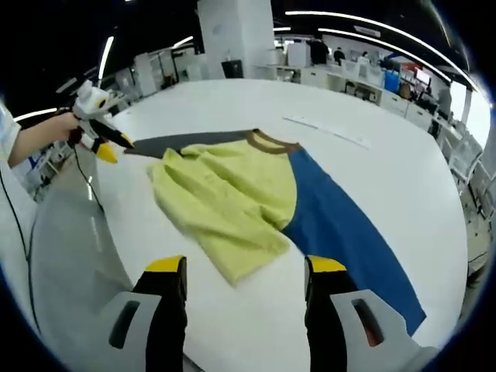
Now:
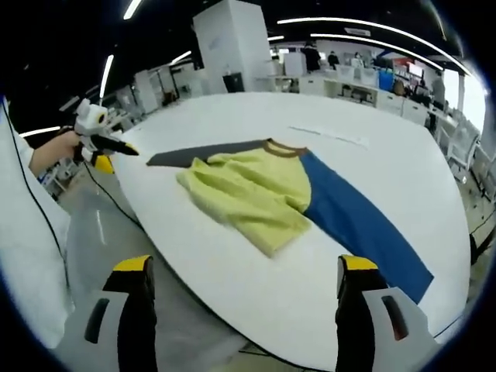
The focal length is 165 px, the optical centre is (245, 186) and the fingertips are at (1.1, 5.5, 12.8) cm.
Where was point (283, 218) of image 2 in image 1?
[253, 237]
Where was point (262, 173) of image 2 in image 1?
[239, 172]
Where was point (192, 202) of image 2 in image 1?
[156, 203]
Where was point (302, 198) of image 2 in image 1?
[283, 211]
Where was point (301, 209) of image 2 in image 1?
[279, 226]
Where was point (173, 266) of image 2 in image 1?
[130, 277]
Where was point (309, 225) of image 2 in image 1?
[287, 247]
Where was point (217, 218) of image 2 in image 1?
[179, 226]
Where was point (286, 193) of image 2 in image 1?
[263, 201]
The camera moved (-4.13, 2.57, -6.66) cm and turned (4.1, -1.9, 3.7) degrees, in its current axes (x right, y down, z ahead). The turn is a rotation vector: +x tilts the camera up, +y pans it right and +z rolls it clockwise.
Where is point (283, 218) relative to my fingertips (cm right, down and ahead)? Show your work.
In image 1: (253, 237)
Lens distortion: small
Corrected for the turn = (253, 237) rotated by (-4.1, 1.9, -3.7) degrees = (263, 250)
Shift in y = 250 - 218 = 32 px
Pixels from centre = 250 - 186 = 64 px
Depth = (focal length × move down - pixels from centre × move ahead) / shift = (165 × 2.57 - 64 × (-6.66)) / 32 = (424.05 - (-426.24)) / 32 = 850.29 / 32 = 26.6 cm
Right of the camera ≈ 6.3 cm
Down from the camera ≈ 5.3 cm
From the fingertips = (right, down, depth) - fingertips = (6.3, 5.3, 26.6) - (1.1, 5.5, 12.8) = (5.2, -0.2, 13.8) cm
Between the fingers? no
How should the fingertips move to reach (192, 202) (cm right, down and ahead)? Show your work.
In image 1: (156, 203)
Lens distortion: too large to triangulate
Depth ≈ 36.1 cm
Right of the camera ≈ -12.0 cm
Down from the camera ≈ 3.8 cm
From the fingertips = (right, down, depth) - fingertips = (-12.0, 3.8, 36.1) - (1.1, 5.5, 12.8) = (-13.1, -1.7, 23.3) cm
Between the fingers? no
